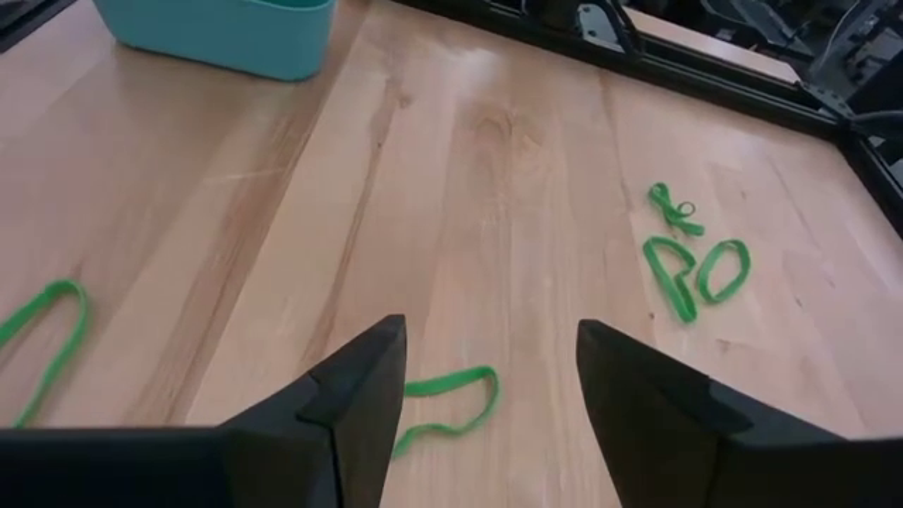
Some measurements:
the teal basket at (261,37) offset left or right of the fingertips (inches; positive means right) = -5.2
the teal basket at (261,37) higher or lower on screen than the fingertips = higher
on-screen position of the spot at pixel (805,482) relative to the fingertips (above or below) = below
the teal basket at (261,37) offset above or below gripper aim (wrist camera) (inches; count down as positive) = -3.3
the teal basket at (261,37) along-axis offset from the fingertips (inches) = 8.8
